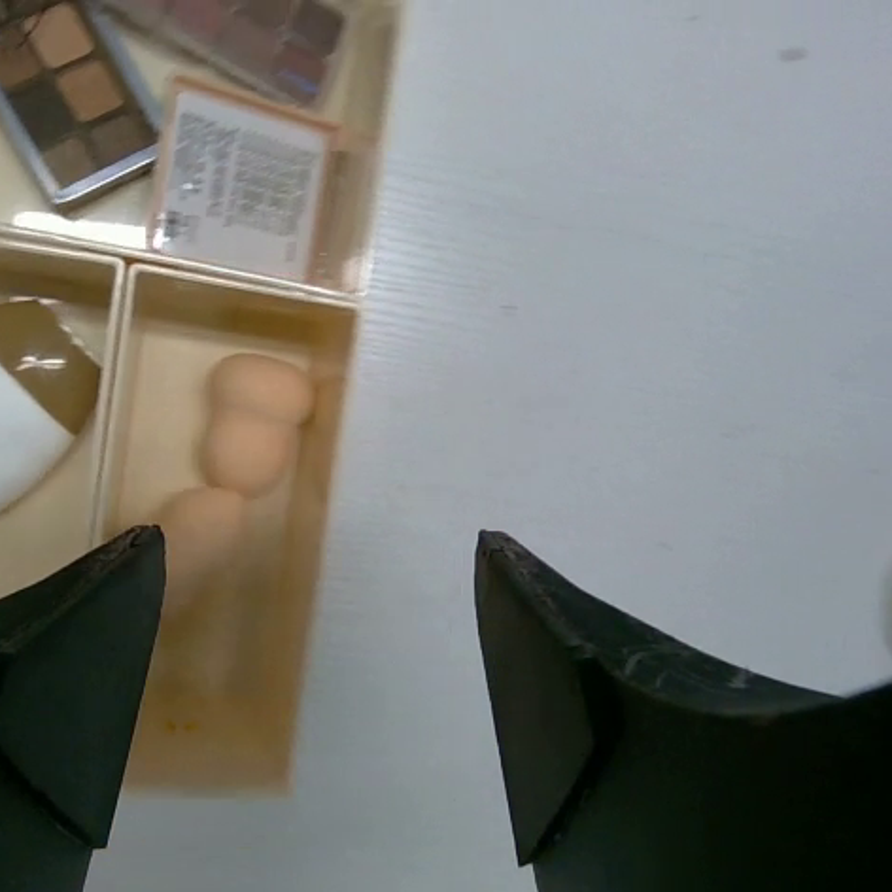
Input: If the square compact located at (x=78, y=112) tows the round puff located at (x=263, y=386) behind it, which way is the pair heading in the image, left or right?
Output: left
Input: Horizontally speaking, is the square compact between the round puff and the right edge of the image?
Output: no
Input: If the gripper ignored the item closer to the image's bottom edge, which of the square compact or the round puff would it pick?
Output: the square compact
